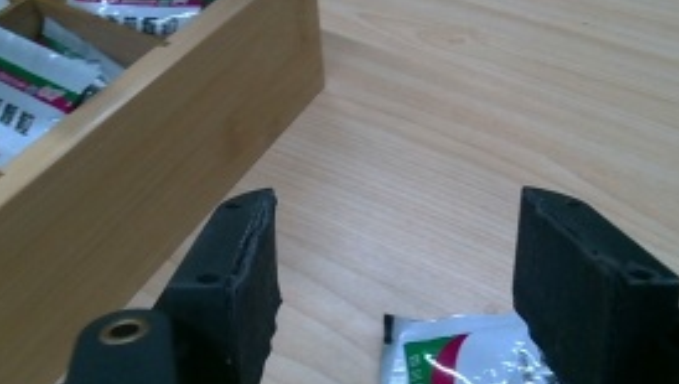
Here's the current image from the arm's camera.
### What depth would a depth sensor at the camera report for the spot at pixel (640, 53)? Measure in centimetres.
Approximately 28.9 cm.

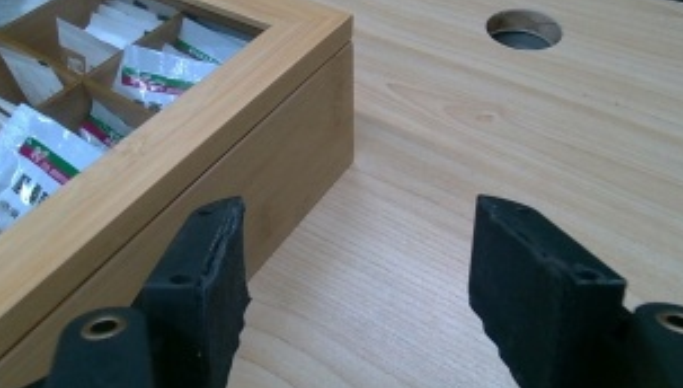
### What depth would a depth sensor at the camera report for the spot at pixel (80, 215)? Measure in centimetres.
Approximately 13.6 cm.

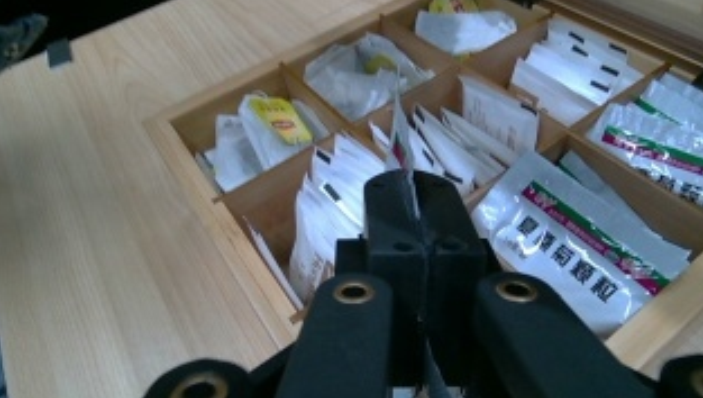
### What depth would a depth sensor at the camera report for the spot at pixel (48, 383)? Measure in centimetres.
Approximately 24.9 cm.

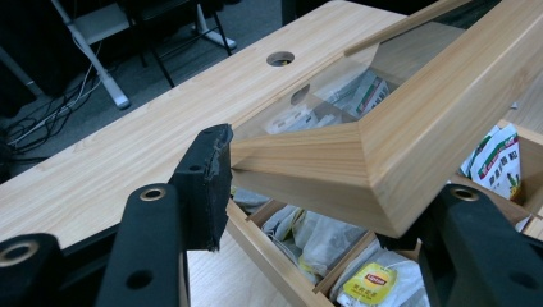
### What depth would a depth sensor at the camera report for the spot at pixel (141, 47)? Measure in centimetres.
Approximately 198.0 cm.

